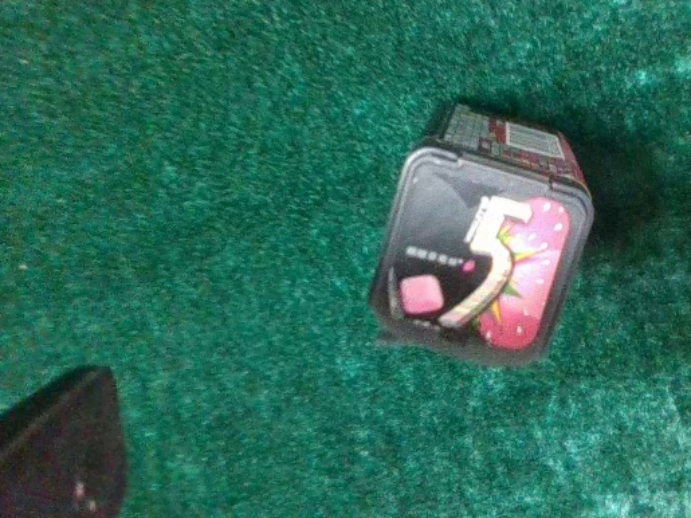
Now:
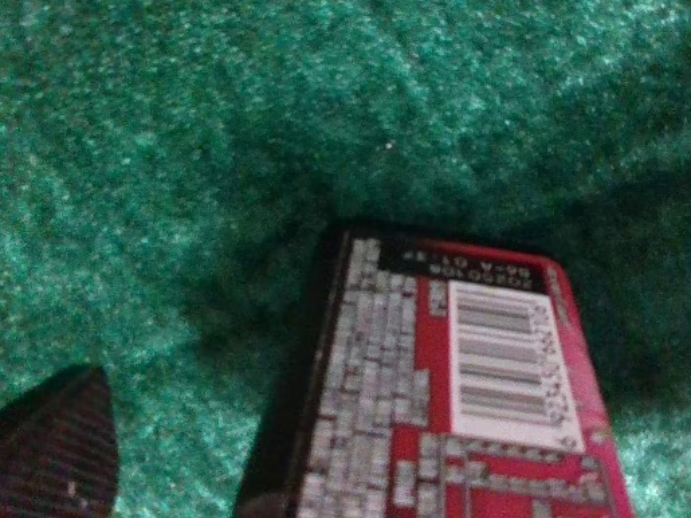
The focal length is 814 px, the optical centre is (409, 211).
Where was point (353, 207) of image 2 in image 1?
[454, 100]
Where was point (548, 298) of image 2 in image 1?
[556, 136]
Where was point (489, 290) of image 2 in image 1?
[526, 127]
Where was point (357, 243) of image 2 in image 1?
[458, 105]
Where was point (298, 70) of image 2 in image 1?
[436, 19]
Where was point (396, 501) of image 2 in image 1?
[482, 145]
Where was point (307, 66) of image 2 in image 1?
[441, 17]
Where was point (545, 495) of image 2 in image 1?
[544, 165]
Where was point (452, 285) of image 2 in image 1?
[507, 122]
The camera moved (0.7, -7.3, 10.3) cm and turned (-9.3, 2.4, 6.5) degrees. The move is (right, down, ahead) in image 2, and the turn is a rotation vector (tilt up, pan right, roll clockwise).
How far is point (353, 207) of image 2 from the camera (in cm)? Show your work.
Match in image 1: (454, 100)
Lens distortion: small
With the camera's turn undone = (454, 100) rotated by (9.3, -2.4, -6.5) degrees = (400, -41)
Shift in y = -41 - 207 = -248 px
Pixels from centre = -41 - 211 = -252 px
Depth = (focal length * move down - pixels from centre * move ahead) / shift = (814 * (-7.3) - (-252) * 10.3) / (-248) = (-5942.2 - (-2595.6)) / (-248) = -3346.6 / (-248) = 13.5 cm
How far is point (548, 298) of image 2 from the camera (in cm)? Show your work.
Match in image 1: (556, 136)
Lens distortion: small
With the camera's turn undone = (556, 136) rotated by (9.3, -2.4, -6.5) degrees = (508, -14)
Shift in y = -14 - 298 = -312 px
Pixels from centre = -14 - 211 = -225 px
Depth = (focal length * move down - pixels from centre * move ahead) / shift = (814 * (-7.3) - (-225) * 10.3) / (-312) = (-5942.2 - (-2317.5)) / (-312) = -3624.7 / (-312) = 11.6 cm
